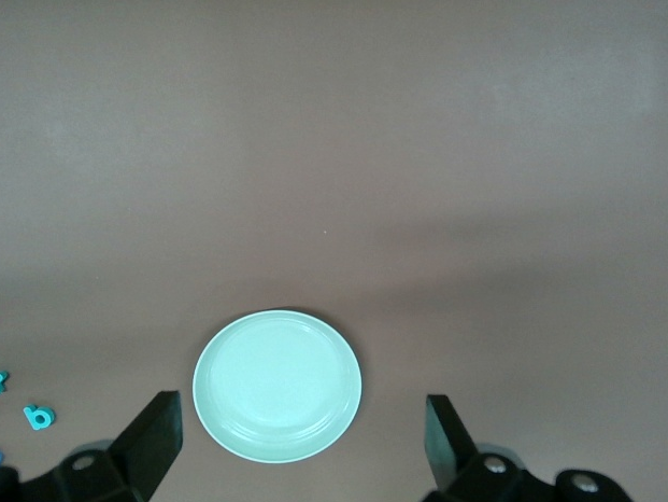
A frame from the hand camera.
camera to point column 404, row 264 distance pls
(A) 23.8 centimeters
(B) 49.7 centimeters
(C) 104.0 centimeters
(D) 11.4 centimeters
B
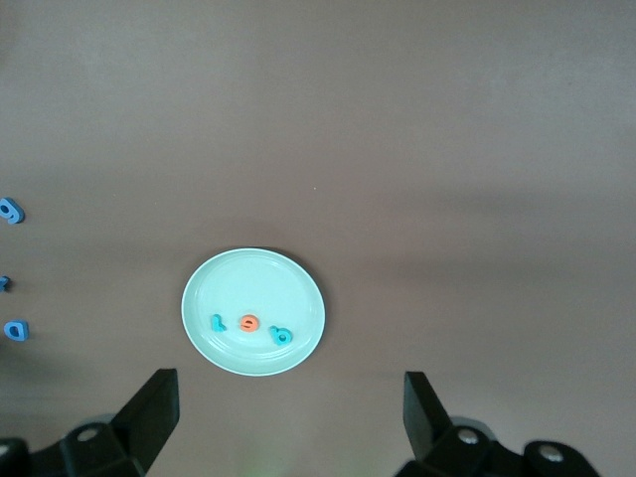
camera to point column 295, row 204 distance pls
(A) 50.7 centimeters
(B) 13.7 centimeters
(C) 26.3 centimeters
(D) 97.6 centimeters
A
